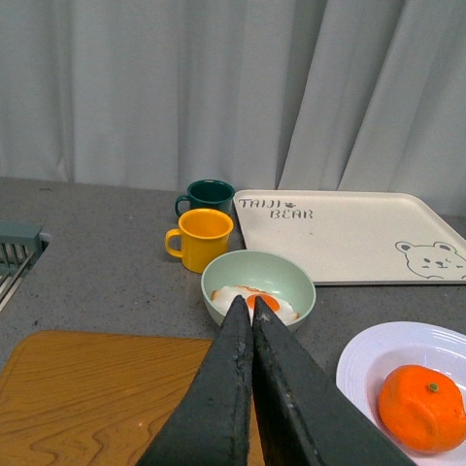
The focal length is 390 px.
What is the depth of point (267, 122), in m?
0.693
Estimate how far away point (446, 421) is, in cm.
32.5
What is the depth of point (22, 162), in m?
0.766
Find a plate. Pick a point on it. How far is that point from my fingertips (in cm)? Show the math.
Where the fingertips would meet: pixel (246, 309), depth: about 10.2 cm
Plate: pixel (349, 238), depth: about 65.6 cm
Ahead = object depth - fingertip depth = 65.6 - 10.2 = 55.4 cm
Right of the fingertips: about 23.0 cm
Down from the fingertips: about -1.9 cm
Straight-line distance = sqrt(ahead^2 + right^2 + down^2) = sqrt(55.4^2 + 23.0^2 + (-1.9)^2) = 60.0 cm
